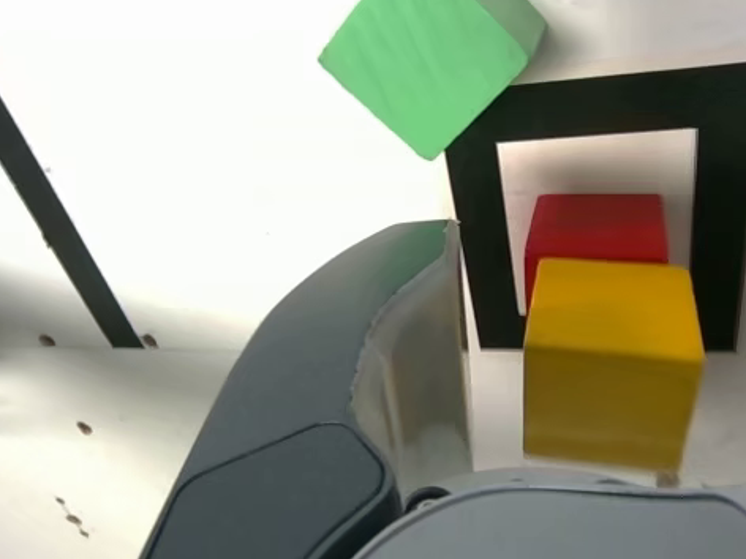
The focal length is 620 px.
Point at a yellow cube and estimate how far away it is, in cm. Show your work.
Location: (615, 352)
Edges: (525, 351), (701, 372)
Span in the image = √((701 - 525)² + (372 - 351)²) = 177 px
Real span ≈ 4.0 cm
Depth = focal length · real span / span in the image = 620 · 4.0 / 177 = 14.0 cm
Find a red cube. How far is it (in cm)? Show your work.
Location: (587, 226)
Edges: (525, 251), (667, 251)
Span in the image = 667 - 525 = 142 px
Real span ≈ 4.0 cm
Depth = focal length · real span / span in the image = 620 · 4.0 / 142 = 17.5 cm
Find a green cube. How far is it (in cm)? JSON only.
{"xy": [440, 37], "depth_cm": 14.6}
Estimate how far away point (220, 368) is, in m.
0.297
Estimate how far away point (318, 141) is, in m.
0.216
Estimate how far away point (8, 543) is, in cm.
47.5
